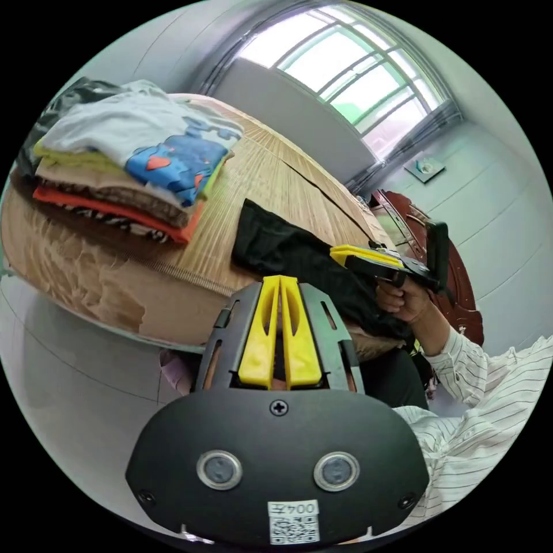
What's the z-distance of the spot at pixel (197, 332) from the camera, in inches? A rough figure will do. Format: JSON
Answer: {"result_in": 12}
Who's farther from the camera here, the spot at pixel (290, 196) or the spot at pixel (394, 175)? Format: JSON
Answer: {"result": "spot at pixel (394, 175)"}
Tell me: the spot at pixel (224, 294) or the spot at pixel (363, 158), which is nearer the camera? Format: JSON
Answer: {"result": "spot at pixel (224, 294)"}
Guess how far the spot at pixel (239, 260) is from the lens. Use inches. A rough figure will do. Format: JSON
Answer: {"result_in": 12}
